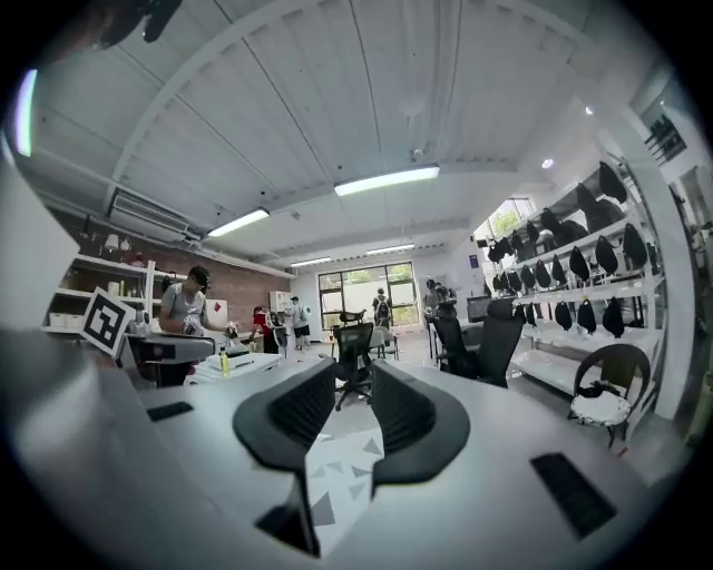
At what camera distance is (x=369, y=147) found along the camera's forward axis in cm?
156.4

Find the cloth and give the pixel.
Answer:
[340, 483]

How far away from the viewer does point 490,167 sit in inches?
63.89

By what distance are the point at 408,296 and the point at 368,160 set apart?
13.094 feet

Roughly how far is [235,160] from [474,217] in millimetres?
4296

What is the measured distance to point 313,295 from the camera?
543.8cm

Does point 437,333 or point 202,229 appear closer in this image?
point 437,333

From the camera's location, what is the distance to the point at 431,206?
9.199 feet

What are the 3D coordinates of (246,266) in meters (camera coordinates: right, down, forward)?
(-2.914, -0.332, 4.040)

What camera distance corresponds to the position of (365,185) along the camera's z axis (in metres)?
1.70

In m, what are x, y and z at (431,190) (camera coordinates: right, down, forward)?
(1.203, -1.399, 2.358)

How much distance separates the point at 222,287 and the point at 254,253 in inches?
49.75

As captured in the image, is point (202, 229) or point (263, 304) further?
point (263, 304)

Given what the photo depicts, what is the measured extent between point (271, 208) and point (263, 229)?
1051 mm

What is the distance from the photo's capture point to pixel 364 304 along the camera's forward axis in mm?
5157

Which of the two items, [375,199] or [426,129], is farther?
[375,199]

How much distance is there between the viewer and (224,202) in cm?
202.0

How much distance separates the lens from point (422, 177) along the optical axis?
5.272ft
